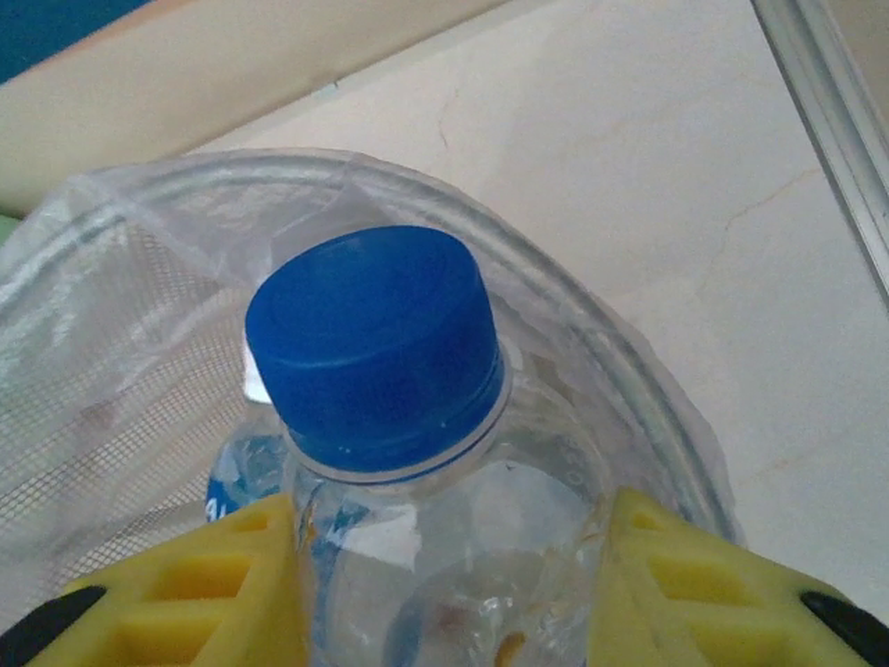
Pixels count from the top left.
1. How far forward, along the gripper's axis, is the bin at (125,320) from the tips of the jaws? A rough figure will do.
Around 0.12 metres.
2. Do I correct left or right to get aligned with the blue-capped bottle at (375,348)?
Left.
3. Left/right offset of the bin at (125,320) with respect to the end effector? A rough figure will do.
0.12 metres to the left.
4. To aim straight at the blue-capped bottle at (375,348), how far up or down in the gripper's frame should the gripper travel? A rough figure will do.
0.04 metres up.
